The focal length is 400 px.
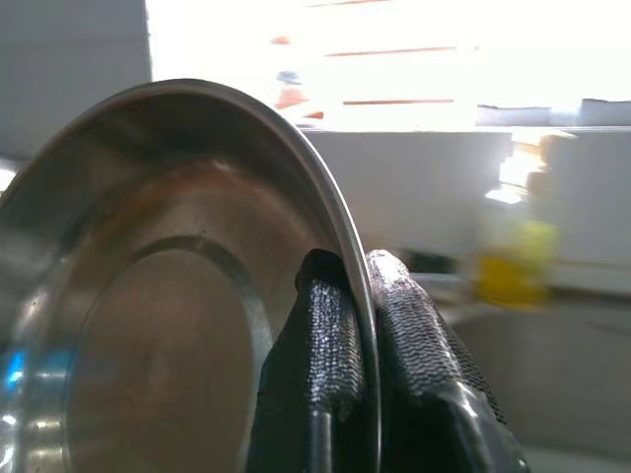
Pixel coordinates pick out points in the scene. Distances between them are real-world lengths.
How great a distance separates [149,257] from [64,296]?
0.047 metres

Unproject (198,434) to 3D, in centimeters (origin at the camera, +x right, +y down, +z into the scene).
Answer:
(-3.8, 6.5, 12.8)

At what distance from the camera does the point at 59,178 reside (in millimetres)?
157

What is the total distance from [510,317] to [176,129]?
0.400m

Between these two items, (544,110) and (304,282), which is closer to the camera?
(304,282)

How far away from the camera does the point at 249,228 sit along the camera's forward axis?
0.139 metres

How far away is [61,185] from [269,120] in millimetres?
109

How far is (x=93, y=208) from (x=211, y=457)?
0.110 metres

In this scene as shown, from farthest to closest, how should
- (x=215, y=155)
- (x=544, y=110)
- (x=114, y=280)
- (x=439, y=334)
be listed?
1. (x=544, y=110)
2. (x=114, y=280)
3. (x=215, y=155)
4. (x=439, y=334)

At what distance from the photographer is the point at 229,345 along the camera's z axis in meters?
0.131

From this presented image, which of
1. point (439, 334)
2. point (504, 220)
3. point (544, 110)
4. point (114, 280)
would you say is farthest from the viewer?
point (544, 110)

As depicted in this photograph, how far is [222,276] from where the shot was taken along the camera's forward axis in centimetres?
14.2

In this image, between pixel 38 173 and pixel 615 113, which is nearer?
pixel 38 173

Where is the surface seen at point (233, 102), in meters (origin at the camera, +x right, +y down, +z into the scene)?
(-0.022, -0.034, 0.106)

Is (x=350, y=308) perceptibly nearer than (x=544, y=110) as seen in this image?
Yes

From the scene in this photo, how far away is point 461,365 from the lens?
6.2 centimetres

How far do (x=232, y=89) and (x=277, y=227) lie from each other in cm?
4.6

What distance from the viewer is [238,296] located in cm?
13.6

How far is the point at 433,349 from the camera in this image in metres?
0.062

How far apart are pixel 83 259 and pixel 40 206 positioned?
0.091ft

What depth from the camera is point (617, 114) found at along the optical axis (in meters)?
0.470

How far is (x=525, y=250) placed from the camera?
415 millimetres

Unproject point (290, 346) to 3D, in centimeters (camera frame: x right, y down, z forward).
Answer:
(-0.4, 1.9, 6.5)
